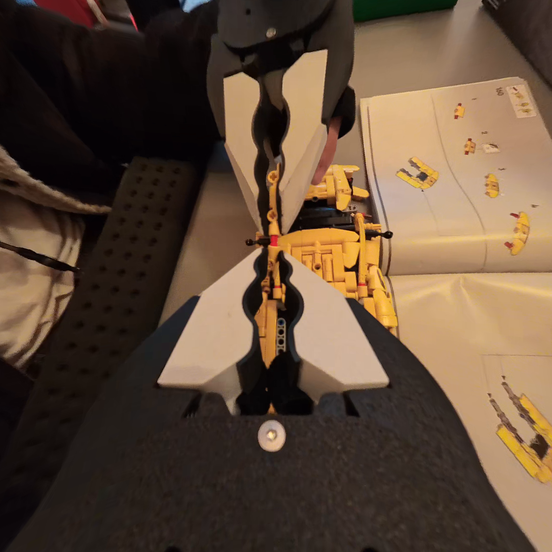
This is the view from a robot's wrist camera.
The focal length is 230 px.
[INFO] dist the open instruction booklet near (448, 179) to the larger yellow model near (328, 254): 7.1 inches
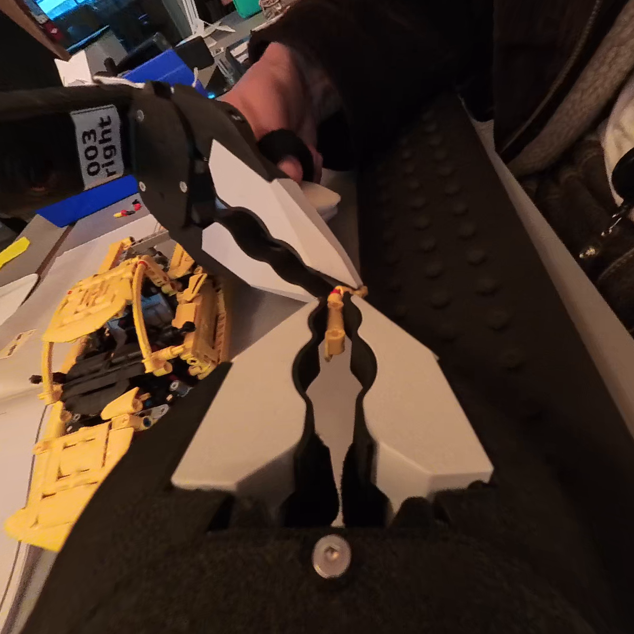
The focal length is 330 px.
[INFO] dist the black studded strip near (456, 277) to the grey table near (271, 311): 5.5 inches
